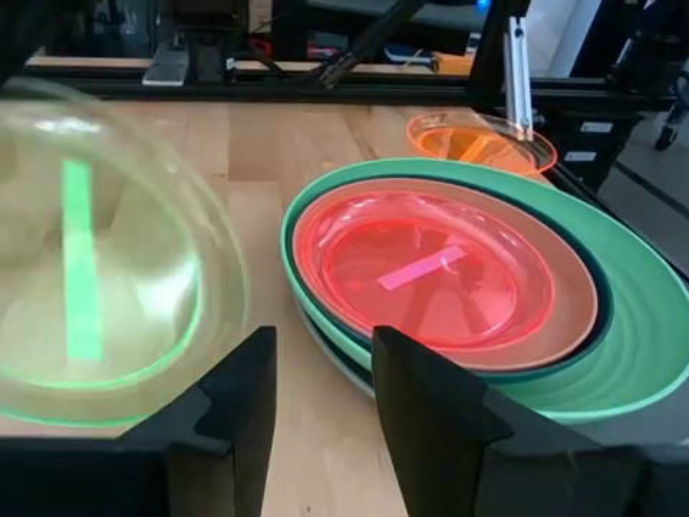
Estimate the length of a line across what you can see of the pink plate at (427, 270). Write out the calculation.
Physical size ≈ 16.6 cm
Opposite edges: (304, 211), (535, 331)
Size in the image = sqrt((535 - 304)^2 + (331 - 211)^2) = 260 px
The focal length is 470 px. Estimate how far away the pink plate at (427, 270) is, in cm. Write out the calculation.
Distance from the camera = focal length * physical size / size in the image = 470 * 16.6 / 260 = 30.0 cm
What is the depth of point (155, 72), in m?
0.61
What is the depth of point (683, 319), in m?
0.27
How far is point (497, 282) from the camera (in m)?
0.32
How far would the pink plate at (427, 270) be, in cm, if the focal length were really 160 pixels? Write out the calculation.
Distance from the camera = focal length * physical size / size in the image = 160 * 16.6 / 260 = 10.2 cm
